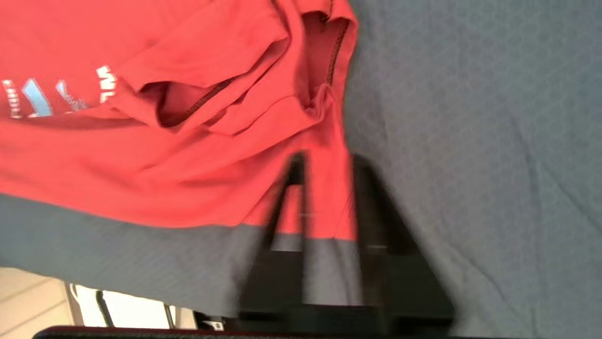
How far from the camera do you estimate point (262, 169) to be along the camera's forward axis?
0.679ft

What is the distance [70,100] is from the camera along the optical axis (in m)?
0.292

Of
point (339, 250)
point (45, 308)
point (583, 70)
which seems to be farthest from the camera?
point (45, 308)

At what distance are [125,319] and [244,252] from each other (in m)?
1.386

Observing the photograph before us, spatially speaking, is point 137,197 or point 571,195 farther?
point 137,197

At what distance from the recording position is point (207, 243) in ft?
0.882

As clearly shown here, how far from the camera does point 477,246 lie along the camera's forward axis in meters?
0.194

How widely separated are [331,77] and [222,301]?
0.758 feet

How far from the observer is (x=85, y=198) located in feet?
0.929

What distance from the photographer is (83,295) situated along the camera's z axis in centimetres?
136.2

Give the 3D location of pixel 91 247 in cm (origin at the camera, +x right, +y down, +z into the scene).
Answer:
(-24.2, 8.8, 34.3)

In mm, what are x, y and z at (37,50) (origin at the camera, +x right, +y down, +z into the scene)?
(-259, -117, 293)

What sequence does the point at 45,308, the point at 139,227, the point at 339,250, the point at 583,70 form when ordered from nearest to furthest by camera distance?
1. the point at 583,70
2. the point at 339,250
3. the point at 139,227
4. the point at 45,308

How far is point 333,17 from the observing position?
0.585 ft

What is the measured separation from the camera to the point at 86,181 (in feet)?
0.905

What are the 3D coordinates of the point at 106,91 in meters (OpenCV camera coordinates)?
(-0.173, -0.070, 0.265)

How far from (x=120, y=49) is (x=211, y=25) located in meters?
0.105

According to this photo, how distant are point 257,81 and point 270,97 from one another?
0.020 m

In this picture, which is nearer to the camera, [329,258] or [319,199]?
[319,199]

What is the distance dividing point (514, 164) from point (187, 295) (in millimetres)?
311

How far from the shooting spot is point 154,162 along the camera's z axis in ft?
0.809

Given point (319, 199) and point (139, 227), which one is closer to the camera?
point (319, 199)

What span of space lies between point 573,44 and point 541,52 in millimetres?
13
